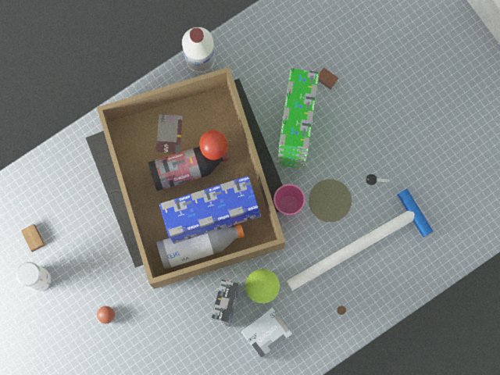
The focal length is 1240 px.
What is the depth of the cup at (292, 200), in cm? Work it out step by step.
Actual size ≈ 6.5 cm
Edges: (274, 200), (304, 200)
Size in the image = 304 − 274 = 30 px
Distance = focal length × actual size / size in the image = 1240 × 6.5 / 30 = 268.7 cm
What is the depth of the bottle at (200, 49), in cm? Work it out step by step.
Actual size ≈ 6.4 cm
Edges: (184, 52), (213, 47)
Size in the image = √((213 − 184)² + (52 − 47)²) = 29 px
Distance = focal length × actual size / size in the image = 1240 × 6.4 / 29 = 273.7 cm
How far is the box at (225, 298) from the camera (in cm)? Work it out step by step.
Actual size ≈ 8.8 cm
Edges: (220, 323), (230, 281)
Size in the image = √((230 − 220)² + (323 − 281)²) = 43 px
Distance = focal length × actual size / size in the image = 1240 × 8.8 / 43 = 253.8 cm
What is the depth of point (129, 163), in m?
2.758
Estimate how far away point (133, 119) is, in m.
2.775
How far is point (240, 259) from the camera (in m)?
2.675
